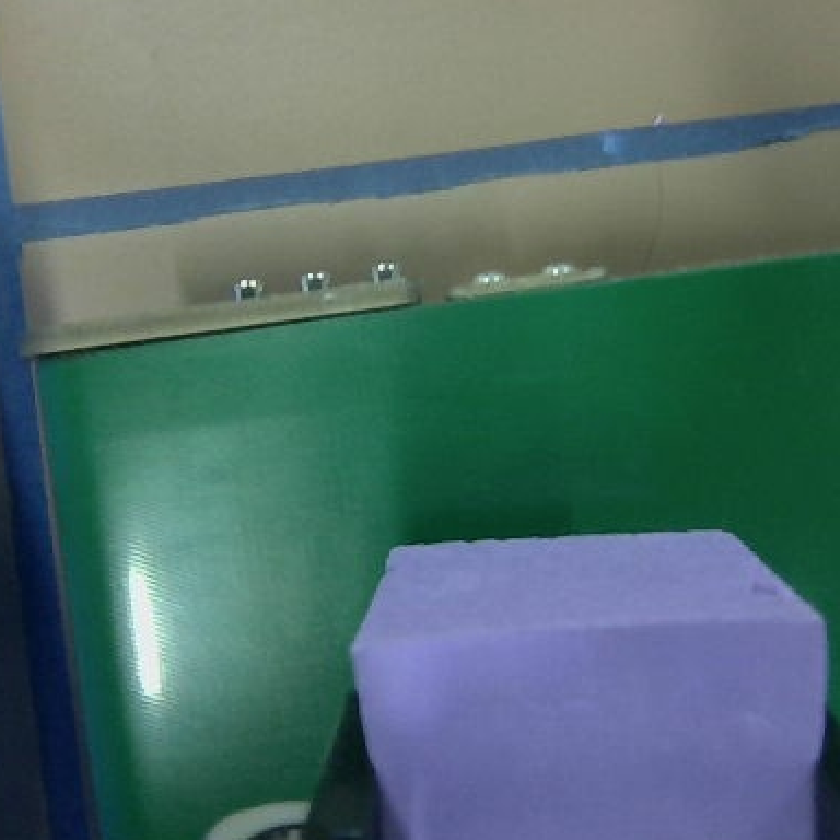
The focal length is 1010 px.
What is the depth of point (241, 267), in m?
0.27
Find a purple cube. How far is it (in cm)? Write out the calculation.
Position in the image: (593, 707)
Opposite edges: (364, 717), (823, 717)
Size in the image = 823 - 364 = 459 px
Real size ~ 6.1 cm
Depth = focal length * real size / size in the image = 1010 * 6.1 / 459 = 13.4 cm
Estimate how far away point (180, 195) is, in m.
0.27
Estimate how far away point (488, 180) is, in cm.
27.3
